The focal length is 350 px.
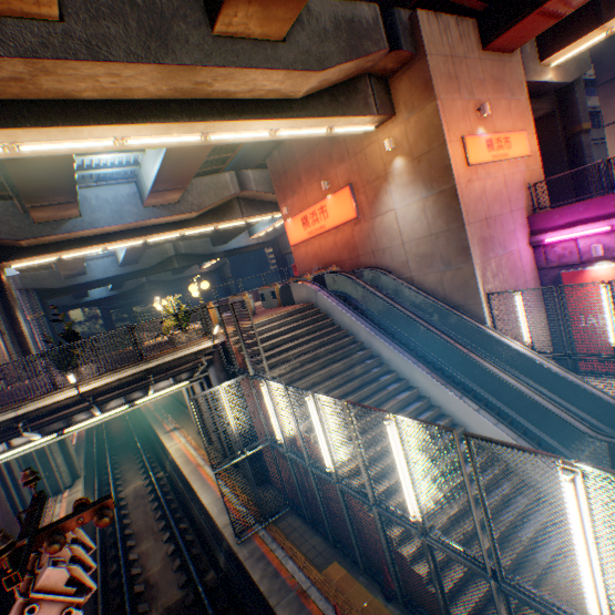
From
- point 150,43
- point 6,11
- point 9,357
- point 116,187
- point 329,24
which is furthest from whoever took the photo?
point 116,187

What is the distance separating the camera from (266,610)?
904cm

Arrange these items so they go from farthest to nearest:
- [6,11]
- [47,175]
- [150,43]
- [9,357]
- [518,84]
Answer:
[9,357], [518,84], [47,175], [150,43], [6,11]

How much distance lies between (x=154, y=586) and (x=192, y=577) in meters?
1.43

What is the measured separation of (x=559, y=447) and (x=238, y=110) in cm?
1357

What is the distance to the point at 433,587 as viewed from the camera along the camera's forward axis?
6369 mm

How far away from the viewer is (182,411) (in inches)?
1047

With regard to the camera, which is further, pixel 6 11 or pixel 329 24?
pixel 329 24

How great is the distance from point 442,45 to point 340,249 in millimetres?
9348

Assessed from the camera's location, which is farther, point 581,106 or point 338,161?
point 581,106

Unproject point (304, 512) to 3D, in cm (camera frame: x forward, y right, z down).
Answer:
(1125, -11, 665)

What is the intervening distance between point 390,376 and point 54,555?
33.4 ft

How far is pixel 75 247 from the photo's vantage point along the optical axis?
20203mm

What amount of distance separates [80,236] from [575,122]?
29.0 m

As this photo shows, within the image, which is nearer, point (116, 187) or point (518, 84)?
point (518, 84)

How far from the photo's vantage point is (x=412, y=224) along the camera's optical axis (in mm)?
15138

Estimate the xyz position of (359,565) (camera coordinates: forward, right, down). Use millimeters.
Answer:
(8668, 1295, 6456)

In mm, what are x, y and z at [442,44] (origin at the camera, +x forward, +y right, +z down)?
(13244, 4860, -9443)

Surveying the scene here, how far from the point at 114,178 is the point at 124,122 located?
12147mm

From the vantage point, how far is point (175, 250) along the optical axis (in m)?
43.4

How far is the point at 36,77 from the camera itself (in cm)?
748

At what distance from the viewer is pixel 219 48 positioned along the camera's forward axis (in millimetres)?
9108

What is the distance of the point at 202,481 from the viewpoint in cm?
1536
